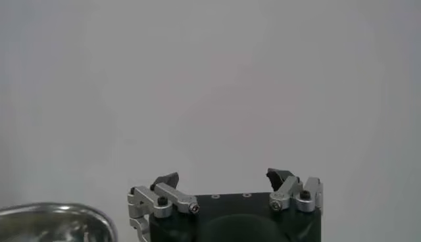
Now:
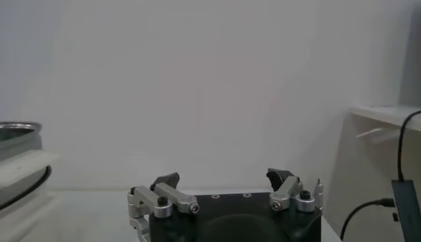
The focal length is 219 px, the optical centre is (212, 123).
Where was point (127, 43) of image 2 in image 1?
[221, 120]
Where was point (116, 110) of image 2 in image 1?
[199, 192]
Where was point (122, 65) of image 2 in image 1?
[212, 144]
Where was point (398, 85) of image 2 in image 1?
out of view
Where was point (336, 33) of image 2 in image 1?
out of view
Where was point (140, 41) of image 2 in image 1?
[237, 120]
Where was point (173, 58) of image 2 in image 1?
[276, 146]
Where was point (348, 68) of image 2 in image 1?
out of view
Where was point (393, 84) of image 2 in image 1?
out of view
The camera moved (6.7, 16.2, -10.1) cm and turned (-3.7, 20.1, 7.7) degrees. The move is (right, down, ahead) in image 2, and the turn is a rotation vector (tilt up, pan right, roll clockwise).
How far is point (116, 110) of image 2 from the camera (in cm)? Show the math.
In image 1: (199, 192)
Lens distortion: small
Corrected for the turn = (199, 192) rotated by (3.7, -20.1, -7.7) degrees = (128, 188)
Parallax in y = 188 - 110 = 78 px
Pixels from centre = 188 - 123 = 65 px
Depth = (focal length * move down - pixels from centre * move ahead) / parallax = (219 * 16.2 - 65 * (-10.1)) / 78 = (3547.8 - (-656.5)) / 78 = 4204.3 / 78 = 53.9 cm
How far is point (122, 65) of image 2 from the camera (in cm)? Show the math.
In image 1: (212, 144)
Lens distortion: small
Corrected for the turn = (212, 144) rotated by (3.7, -20.1, -7.7) degrees = (134, 136)
Parallax in y = 136 - 65 = 71 px
Pixels from centre = 136 - 123 = 13 px
Depth = (focal length * move down - pixels from centre * move ahead) / parallax = (219 * 16.2 - 13 * (-10.1)) / 71 = (3547.8 - (-131.3)) / 71 = 3679.1 / 71 = 51.8 cm
